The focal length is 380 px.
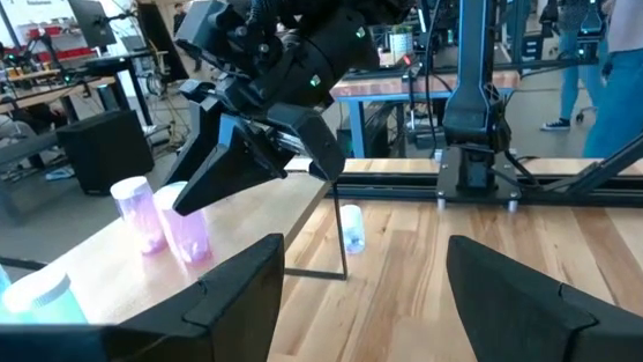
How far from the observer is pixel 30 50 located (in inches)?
131.24

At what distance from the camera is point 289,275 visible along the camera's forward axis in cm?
49.8

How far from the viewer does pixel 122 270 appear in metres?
0.31

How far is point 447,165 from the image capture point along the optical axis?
66.7cm

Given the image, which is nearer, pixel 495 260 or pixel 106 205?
pixel 495 260

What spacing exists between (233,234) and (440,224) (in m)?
0.34

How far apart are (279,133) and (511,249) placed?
374mm

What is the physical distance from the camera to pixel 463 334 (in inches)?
14.48

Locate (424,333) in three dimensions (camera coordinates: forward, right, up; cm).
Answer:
(37.7, 10.6, -15.7)

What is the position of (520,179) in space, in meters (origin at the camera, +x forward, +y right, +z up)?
(0.585, 0.320, 0.002)

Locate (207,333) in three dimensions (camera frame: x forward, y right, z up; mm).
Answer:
(56, -17, -23)

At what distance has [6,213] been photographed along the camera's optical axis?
120.17 inches

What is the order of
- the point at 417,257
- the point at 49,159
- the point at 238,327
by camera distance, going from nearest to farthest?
the point at 238,327 < the point at 417,257 < the point at 49,159

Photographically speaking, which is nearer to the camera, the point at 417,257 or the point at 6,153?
the point at 417,257

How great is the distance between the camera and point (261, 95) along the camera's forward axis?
0.852 ft

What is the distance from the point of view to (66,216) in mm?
2811

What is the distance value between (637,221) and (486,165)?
210 mm

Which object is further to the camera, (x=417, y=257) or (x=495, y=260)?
(x=417, y=257)

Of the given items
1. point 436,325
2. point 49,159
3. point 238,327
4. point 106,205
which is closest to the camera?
point 238,327

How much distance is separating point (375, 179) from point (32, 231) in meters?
2.92

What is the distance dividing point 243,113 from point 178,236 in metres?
0.11

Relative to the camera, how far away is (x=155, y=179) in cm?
325.3

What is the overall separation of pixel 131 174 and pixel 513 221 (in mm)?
3370
